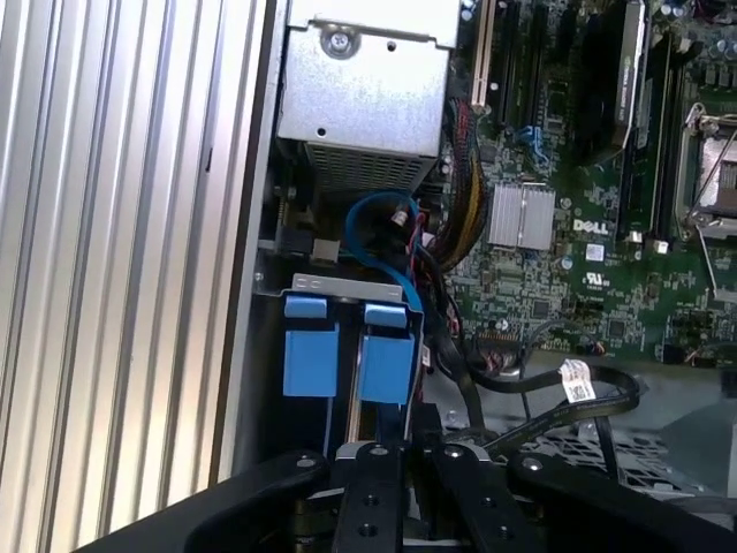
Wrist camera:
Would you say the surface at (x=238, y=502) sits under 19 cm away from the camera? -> Yes.
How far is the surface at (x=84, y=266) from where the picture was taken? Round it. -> In camera coordinates, the surface at (x=84, y=266) has a depth of 33 cm.
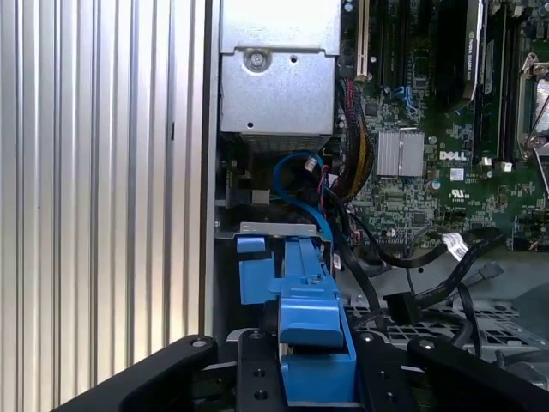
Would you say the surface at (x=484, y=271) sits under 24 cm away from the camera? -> No.
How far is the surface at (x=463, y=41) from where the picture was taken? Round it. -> In camera coordinates, the surface at (x=463, y=41) has a depth of 26 cm.
